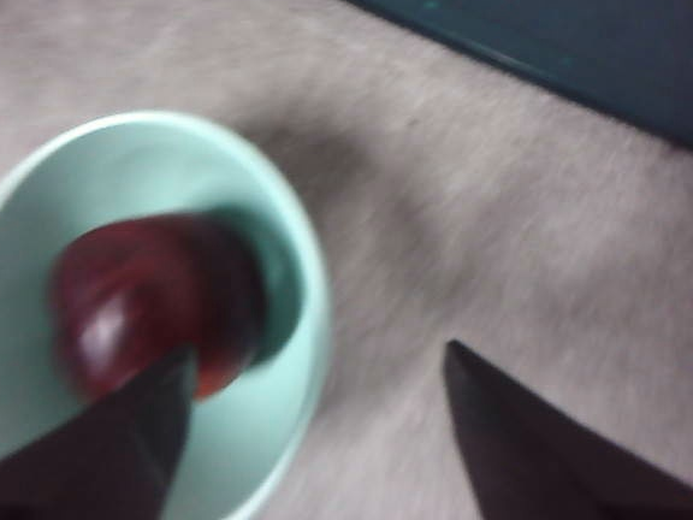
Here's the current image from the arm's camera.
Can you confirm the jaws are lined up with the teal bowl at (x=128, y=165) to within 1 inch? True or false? False.
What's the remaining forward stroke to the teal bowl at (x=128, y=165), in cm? 6.6
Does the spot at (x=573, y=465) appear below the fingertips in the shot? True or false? True.
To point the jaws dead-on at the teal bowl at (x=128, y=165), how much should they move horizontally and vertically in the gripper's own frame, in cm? left 6.1, up 2.8
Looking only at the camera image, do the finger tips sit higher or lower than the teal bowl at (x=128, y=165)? Lower.
